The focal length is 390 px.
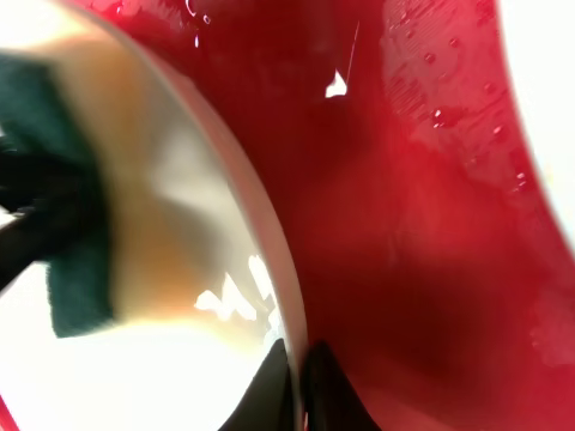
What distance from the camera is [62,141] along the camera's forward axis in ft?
0.36

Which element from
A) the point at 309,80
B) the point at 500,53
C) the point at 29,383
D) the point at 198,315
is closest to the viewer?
the point at 500,53

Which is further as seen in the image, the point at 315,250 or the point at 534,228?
the point at 315,250

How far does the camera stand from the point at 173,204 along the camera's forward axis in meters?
0.11

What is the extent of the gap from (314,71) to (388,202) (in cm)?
3.3

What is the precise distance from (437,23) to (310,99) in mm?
30

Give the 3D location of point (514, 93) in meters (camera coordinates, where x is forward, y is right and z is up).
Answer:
(0.065, 0.039, 0.021)

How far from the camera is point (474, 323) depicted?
77 millimetres

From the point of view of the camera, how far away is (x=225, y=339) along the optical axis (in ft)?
0.36

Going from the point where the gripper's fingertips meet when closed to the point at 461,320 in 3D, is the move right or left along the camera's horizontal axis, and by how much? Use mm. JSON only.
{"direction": "right", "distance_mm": 33}

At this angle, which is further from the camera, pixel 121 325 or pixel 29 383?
pixel 29 383

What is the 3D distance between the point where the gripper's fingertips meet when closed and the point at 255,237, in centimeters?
3.1

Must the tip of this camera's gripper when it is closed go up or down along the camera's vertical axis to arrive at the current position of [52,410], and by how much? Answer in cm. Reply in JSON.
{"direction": "down", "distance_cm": 4.0}

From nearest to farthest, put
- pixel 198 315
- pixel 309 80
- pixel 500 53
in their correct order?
pixel 500 53
pixel 309 80
pixel 198 315

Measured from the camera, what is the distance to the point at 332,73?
83mm

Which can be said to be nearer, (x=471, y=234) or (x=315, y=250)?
(x=471, y=234)

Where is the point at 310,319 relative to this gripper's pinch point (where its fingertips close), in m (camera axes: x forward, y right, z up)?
(0.004, 0.003, 0.008)

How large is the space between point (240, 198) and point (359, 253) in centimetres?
3.2

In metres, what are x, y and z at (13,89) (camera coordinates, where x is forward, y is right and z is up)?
(0.109, -0.076, 0.035)

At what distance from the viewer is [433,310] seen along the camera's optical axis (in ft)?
0.27

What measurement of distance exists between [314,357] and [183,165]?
0.195 ft

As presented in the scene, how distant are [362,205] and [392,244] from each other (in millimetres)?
11

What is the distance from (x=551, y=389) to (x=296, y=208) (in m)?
0.06

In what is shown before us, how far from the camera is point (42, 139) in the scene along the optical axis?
109mm

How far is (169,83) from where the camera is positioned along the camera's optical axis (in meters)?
0.10

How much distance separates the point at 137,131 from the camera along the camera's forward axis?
0.11m

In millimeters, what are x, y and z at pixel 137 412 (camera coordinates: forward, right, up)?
(134, -51, -67)
